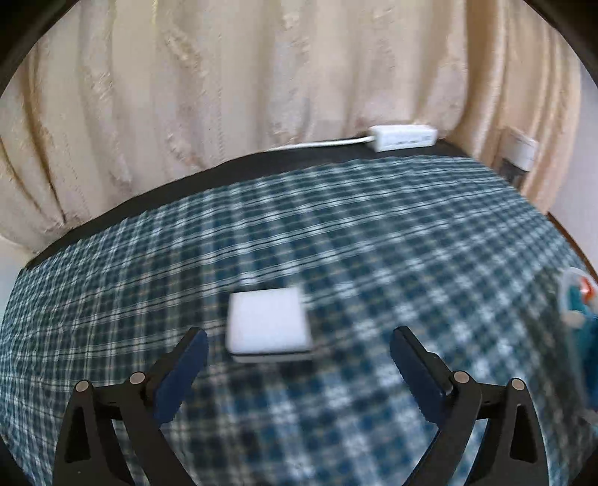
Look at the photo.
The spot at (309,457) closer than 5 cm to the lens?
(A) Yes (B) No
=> (B)
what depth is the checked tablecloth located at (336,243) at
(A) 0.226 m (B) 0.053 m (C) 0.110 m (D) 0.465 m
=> (A)
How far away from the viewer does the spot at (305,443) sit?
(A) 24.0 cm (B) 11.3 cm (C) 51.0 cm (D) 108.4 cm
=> (B)
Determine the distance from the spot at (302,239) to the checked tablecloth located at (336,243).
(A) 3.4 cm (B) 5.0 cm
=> (A)
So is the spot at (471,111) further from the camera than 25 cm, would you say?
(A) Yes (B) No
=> (A)
